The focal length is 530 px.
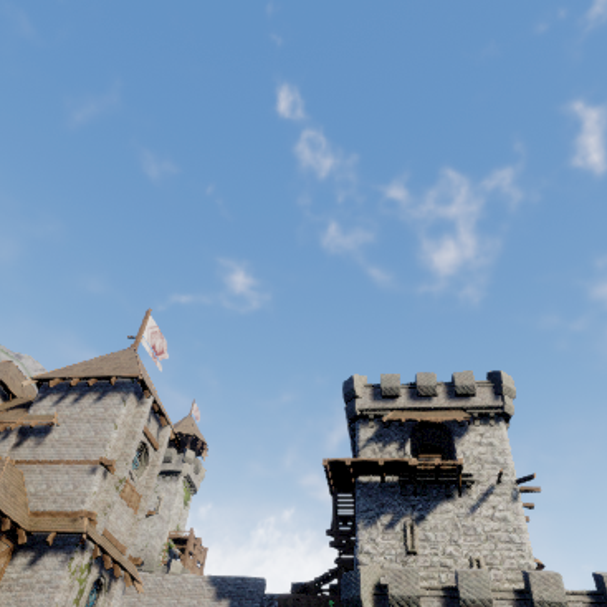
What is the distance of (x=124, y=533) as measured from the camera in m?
28.1

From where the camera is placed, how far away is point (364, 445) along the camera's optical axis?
3511 cm

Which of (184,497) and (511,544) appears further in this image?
(184,497)

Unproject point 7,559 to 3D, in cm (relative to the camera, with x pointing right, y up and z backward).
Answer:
(-1340, -1178, -2346)

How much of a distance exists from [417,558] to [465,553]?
2705 millimetres

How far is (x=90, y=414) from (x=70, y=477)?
12.5 ft

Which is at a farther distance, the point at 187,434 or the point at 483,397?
the point at 187,434

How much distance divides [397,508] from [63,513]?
18.7 meters

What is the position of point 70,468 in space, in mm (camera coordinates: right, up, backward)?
(-12013, -8726, -26922)

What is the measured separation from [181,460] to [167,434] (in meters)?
41.0

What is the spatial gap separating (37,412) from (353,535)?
20.3 meters

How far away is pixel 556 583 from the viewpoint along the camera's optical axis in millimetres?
21982

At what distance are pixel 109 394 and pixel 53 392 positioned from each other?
3641mm

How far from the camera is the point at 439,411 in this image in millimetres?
35803

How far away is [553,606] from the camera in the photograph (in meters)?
21.4

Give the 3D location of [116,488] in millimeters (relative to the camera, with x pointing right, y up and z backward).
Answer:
(-9641, -9765, -26912)

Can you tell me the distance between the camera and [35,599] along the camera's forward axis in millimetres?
22329

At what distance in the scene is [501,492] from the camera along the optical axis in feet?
103

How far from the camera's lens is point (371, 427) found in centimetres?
3597

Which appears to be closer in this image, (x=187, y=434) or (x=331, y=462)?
(x=331, y=462)

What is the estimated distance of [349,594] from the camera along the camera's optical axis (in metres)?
23.3

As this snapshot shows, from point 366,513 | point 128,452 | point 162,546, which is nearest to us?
point 128,452

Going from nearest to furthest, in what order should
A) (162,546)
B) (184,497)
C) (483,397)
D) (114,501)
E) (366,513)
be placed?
(114,501)
(366,513)
(483,397)
(162,546)
(184,497)
